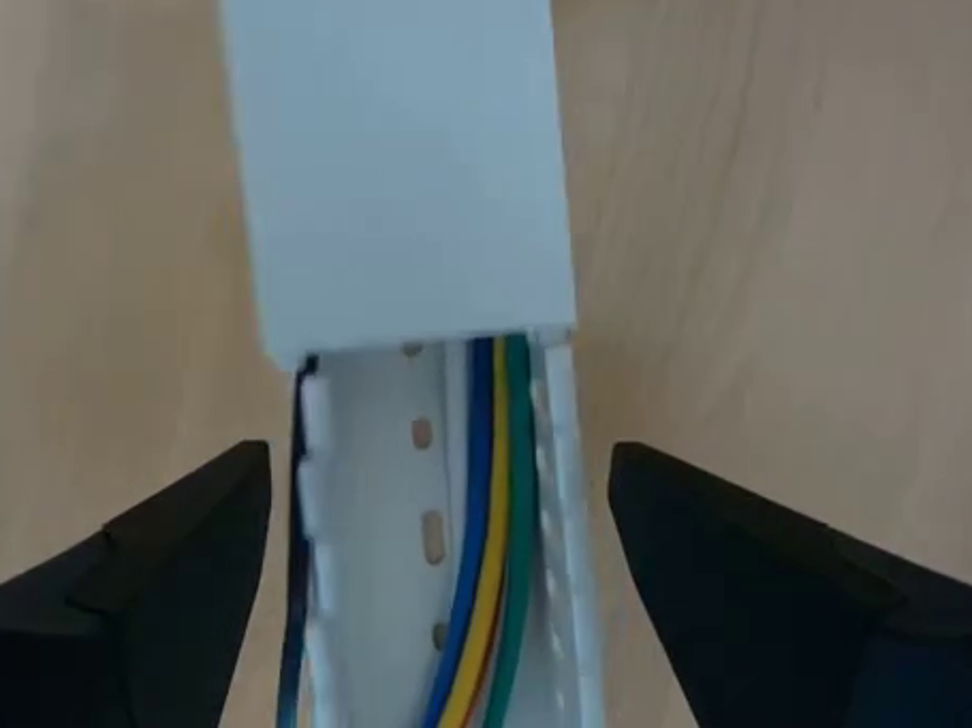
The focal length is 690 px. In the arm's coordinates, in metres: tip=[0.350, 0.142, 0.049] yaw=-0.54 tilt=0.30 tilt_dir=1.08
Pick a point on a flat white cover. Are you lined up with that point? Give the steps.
Flat white cover: pixel (398, 152)
Spot straight below the gripper: (437, 426)
Error right in the picture ~ -0.008 m
Error up in the picture ~ 0.048 m
Picture right, in the arm's axes = (cos(yaw), sin(yaw)) = (cos(-0.54), sin(-0.54)) = (0.858, -0.514)
Picture up, in the arm's axes = (-sin(yaw), cos(yaw)) = (0.514, 0.858)
Move = error right * picture right + error up * picture up = -0.008 * (0.858, -0.514) + 0.048 * (0.514, 0.858) = (0.018, 0.045) m
Target = tip + move = (0.350, 0.142) + (0.018, 0.045) = (0.368, 0.187) m
Distance to move = sqrt(0.018**2 + 0.045**2) = 0.048 m
Lined up (within 0.02 m)? 0.048 >= 0.02, so no
